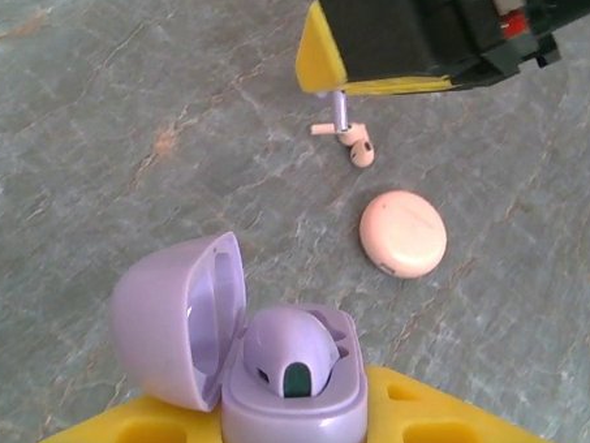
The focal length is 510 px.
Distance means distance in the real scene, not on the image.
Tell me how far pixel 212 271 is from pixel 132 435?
0.086ft

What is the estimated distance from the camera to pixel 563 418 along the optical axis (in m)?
0.282

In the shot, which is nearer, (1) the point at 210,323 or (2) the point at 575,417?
(1) the point at 210,323

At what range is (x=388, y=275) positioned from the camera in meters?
0.284

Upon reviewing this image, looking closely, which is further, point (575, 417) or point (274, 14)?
point (274, 14)

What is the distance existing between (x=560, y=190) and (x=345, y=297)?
0.657ft

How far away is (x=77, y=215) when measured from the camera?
238 mm

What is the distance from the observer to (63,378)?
8.17 inches

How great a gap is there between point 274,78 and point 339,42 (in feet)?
0.418

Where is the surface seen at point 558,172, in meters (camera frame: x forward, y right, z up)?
(0.374, 0.192, 0.036)

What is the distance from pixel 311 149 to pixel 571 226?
0.193 metres

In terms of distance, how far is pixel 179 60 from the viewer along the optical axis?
0.299m

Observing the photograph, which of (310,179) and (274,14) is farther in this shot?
(274,14)

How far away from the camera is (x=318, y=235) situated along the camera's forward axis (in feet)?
0.916

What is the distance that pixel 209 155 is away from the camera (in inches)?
10.92

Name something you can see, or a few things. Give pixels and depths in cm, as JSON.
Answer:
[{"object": "lilac case", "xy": [289, 428], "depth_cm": 6.1}, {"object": "disc", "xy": [403, 233], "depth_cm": 27.4}]

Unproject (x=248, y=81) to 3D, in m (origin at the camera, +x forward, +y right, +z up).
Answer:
(0.310, -0.029, 0.085)

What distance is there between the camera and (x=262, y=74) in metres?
0.316
